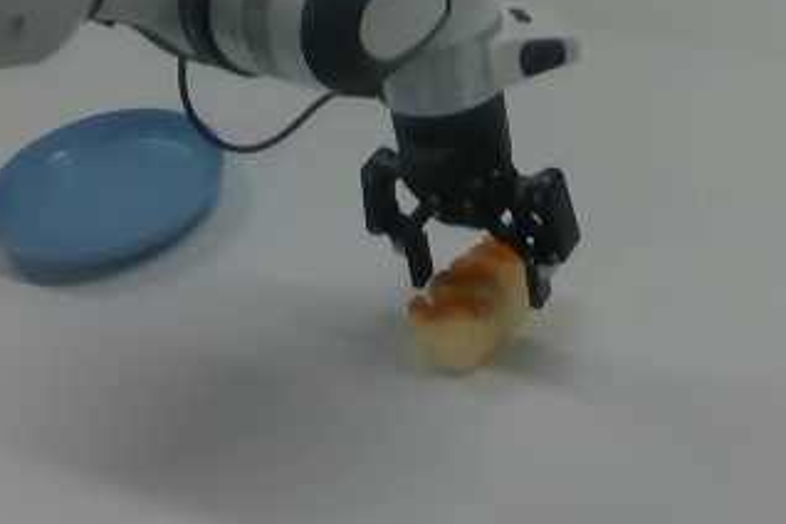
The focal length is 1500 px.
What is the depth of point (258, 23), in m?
0.822
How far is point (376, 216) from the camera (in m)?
1.033
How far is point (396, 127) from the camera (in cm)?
95.8
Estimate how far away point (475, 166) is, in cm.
95.2
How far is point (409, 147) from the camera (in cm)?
95.4
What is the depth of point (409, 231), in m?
1.027
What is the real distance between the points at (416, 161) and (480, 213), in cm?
5.9
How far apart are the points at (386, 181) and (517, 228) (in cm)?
9.8
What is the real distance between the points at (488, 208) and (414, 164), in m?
0.061
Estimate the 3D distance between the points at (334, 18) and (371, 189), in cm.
24.2
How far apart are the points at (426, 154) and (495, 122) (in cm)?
4.9
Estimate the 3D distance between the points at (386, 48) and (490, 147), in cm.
15.1
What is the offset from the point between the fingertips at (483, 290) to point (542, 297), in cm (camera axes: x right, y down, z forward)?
3.9, 0.1, -3.2
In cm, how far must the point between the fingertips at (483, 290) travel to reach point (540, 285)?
5.3
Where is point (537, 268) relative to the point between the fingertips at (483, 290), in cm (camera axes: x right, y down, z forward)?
3.5, -2.2, -5.1
